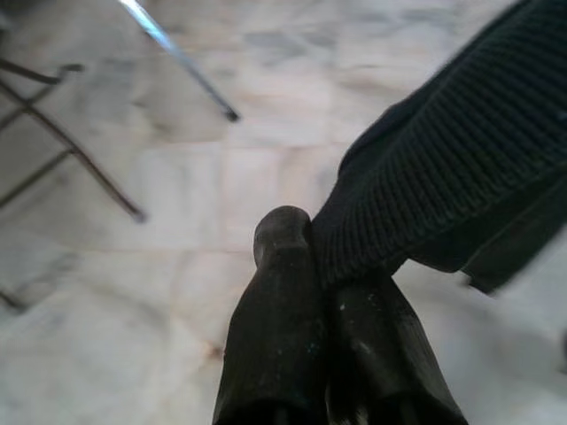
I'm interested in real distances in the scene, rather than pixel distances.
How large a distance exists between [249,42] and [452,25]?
1.621 feet

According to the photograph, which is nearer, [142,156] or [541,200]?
[541,200]

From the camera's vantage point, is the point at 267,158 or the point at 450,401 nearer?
the point at 450,401

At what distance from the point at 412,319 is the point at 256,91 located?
2.917 feet

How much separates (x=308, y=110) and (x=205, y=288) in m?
0.475

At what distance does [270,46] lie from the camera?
90.7cm

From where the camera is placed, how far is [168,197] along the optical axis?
33.97 inches

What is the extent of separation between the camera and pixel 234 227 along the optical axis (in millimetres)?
808

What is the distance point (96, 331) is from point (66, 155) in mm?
412

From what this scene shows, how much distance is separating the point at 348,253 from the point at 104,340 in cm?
91.5

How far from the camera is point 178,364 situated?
778 mm

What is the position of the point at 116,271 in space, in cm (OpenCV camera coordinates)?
(-40.2, 13.3, 84.8)

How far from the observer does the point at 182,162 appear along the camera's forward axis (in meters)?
0.876

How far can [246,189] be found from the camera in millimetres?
825

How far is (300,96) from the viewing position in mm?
850

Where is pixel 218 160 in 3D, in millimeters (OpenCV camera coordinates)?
(-158, -133, 857)

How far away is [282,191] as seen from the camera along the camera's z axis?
0.806 metres

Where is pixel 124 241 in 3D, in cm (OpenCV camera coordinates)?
(-38.9, 6.2, 86.2)

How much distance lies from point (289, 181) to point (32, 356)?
0.756m

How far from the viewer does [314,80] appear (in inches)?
33.54
